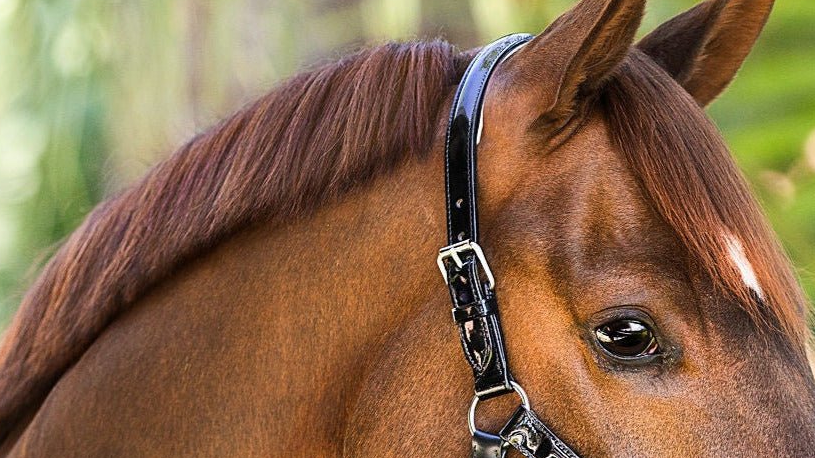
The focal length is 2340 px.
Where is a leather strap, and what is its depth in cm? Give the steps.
Location: (464, 230)
Opposite edges: (469, 64), (477, 396)
Size in pixels = √((477 - 469)² + (396 - 64)²) = 332 px
Physical size ≈ 23.0 cm
Depth = focal length · physical size / size in pixels = 2340 · 23.0 / 332 = 162.1 cm
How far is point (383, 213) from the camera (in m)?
1.660
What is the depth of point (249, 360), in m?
1.676
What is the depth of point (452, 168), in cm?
164.0
